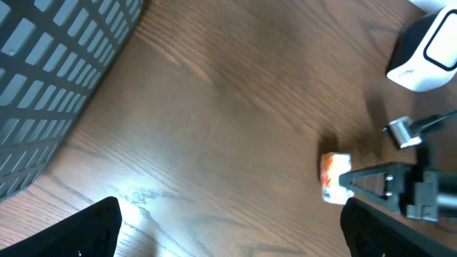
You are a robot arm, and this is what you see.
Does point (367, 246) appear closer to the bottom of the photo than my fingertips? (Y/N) Y.
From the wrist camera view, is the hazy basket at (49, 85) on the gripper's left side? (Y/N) Y
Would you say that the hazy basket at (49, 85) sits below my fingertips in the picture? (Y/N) N.
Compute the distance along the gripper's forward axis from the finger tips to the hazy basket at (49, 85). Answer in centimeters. Approx. 14.2 centimeters.
